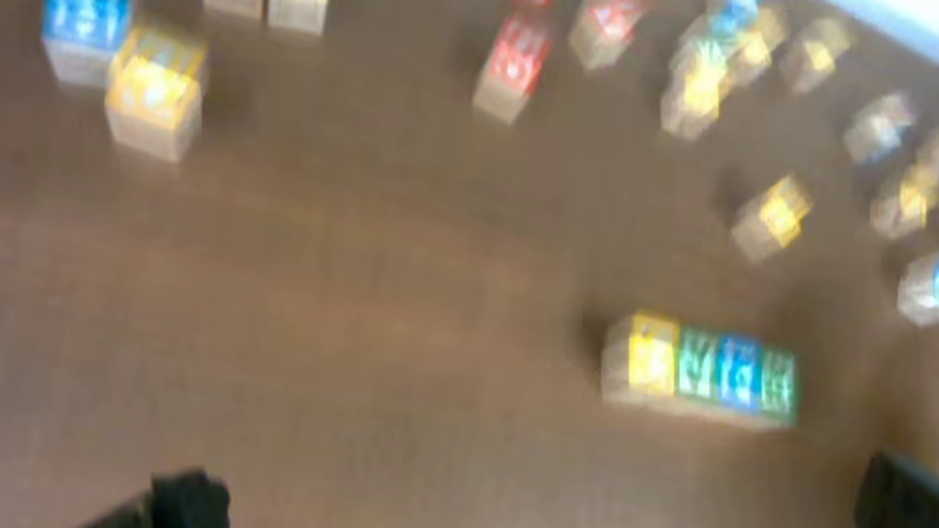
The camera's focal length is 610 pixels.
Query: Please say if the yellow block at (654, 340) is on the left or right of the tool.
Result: right
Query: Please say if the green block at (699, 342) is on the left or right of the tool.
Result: right
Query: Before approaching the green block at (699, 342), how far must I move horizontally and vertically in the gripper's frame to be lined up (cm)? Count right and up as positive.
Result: (10.0, -10.9)
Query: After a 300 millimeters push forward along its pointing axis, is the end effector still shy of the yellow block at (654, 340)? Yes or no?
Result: no
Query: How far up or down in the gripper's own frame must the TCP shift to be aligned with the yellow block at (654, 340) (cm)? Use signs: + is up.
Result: -10.2
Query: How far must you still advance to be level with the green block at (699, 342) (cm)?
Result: 22.6
